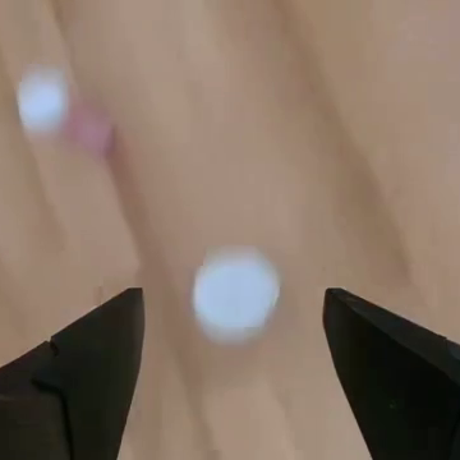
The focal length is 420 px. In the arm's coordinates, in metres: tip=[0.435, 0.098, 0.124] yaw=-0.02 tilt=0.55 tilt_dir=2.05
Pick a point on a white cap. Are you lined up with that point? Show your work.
White cap: pixel (235, 293)
Going straight down, the gripper lands at: (282, 293)
Offset right in the image ≈ -0.026 m
Offset up in the image ≈ -0.001 m
Image right, in the arm's axes = (cos(yaw), sin(yaw)) = (cos(-0.02), sin(-0.02)) = (1.000, -0.020)
Image up, in the arm's axes = (-sin(yaw), cos(yaw)) = (0.020, 1.000)
Move = offset right × image right + offset up × image up = -0.026 × (1.000, -0.020) + (-0.001) × (0.020, 1.000) = (-0.026, 0.000) m
Goal = tip + move = (0.435, 0.098) + (-0.026, 0.000) = (0.409, 0.098) m
Length of the move = √((-0.026)² + 0.000²) = 0.026 m
Lined up (within 0.02 m)? 0.026 ≥ 0.02, so no
